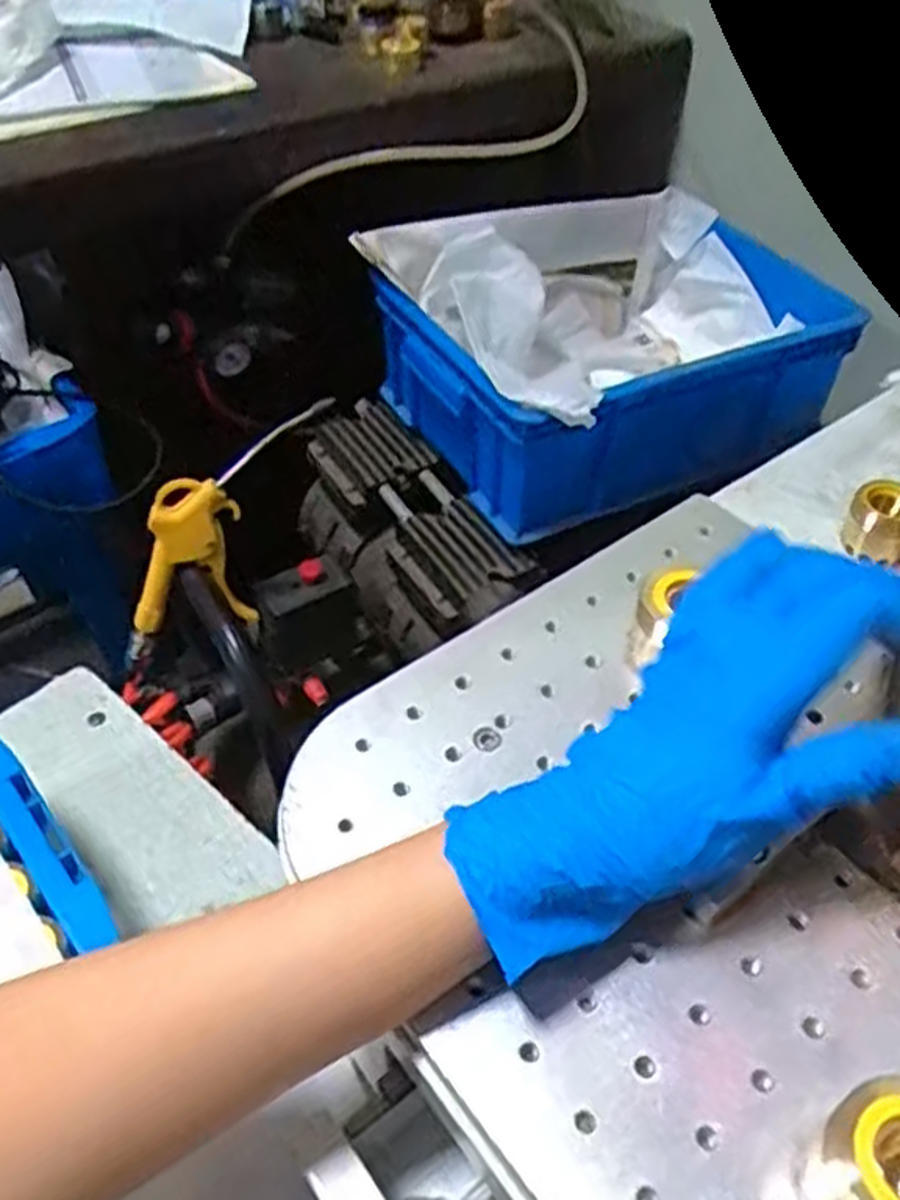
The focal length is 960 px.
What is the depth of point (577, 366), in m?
0.769
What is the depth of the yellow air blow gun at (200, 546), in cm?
76.9
